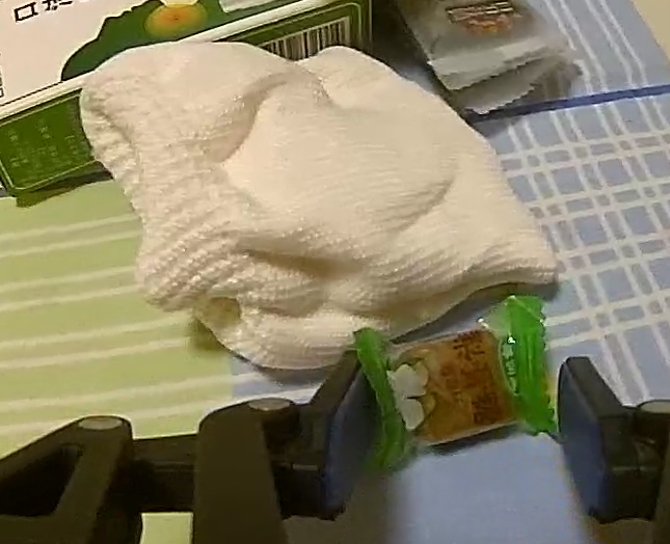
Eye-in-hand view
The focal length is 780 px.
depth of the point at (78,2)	20.5 cm
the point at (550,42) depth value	20.4 cm
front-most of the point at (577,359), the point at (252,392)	the point at (577,359)
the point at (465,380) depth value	15.5 cm
